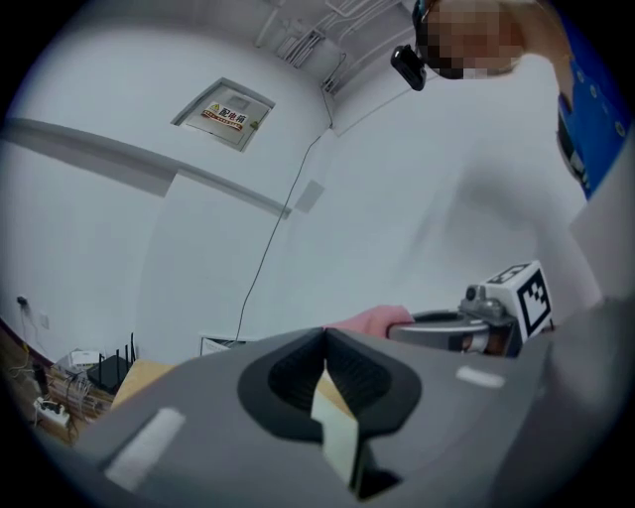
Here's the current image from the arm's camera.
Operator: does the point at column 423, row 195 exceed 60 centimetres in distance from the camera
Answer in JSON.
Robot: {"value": false}
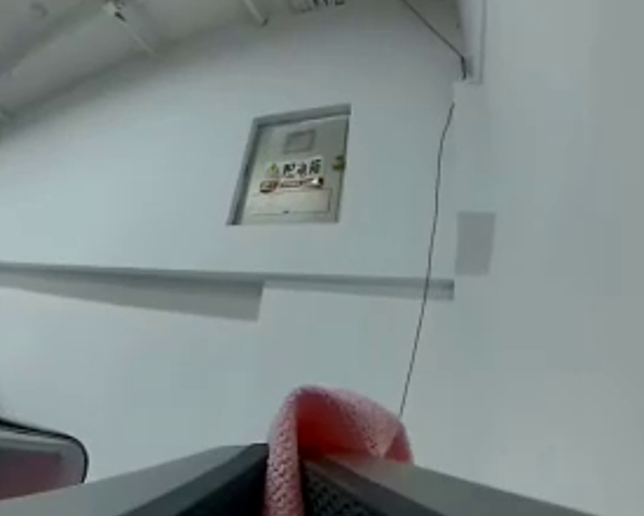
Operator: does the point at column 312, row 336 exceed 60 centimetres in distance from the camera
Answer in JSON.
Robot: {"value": true}
